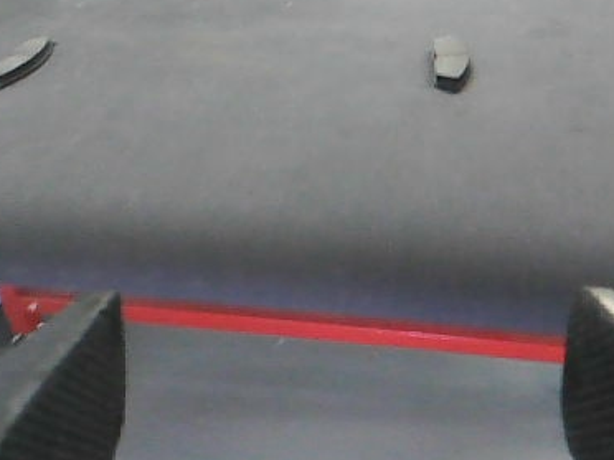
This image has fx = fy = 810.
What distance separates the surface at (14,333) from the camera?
About 1694 mm from the camera.
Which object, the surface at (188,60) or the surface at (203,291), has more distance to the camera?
The surface at (188,60) is further away.
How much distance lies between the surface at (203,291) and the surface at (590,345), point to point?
It comes to 535 mm.
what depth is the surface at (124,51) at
About 905 mm from the camera.
